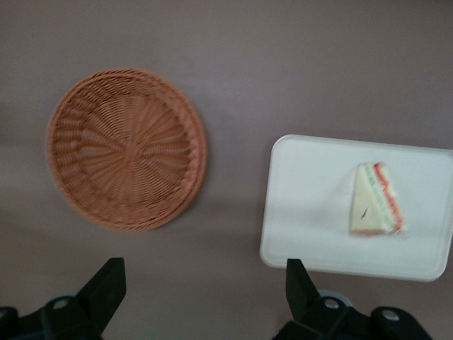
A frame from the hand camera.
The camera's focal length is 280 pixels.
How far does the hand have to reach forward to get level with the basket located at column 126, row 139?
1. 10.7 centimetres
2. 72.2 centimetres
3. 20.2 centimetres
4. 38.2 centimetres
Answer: 4
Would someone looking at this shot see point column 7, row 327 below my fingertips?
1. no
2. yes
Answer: 2
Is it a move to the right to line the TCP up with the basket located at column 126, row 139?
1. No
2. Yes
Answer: 1
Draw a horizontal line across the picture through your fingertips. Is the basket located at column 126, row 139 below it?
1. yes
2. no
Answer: 2
